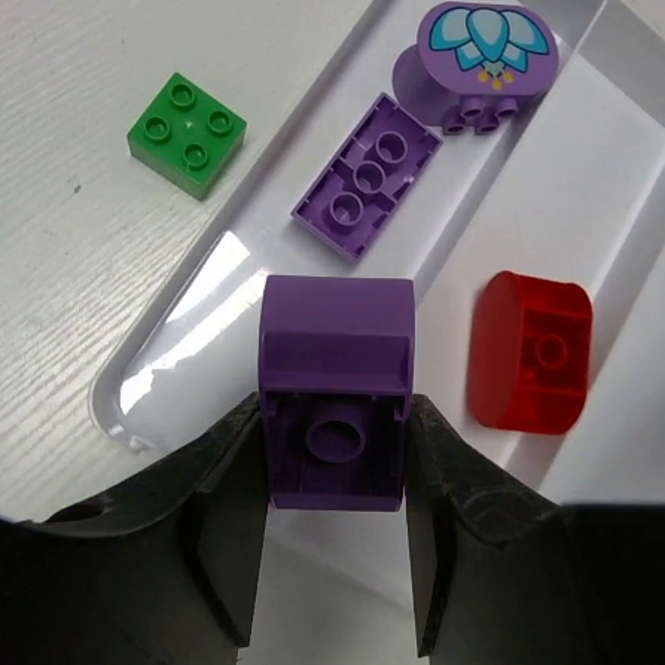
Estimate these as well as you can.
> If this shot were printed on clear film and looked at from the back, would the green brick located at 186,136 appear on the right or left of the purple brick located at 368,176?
Right.
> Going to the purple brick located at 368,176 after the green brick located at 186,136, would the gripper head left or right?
Right.
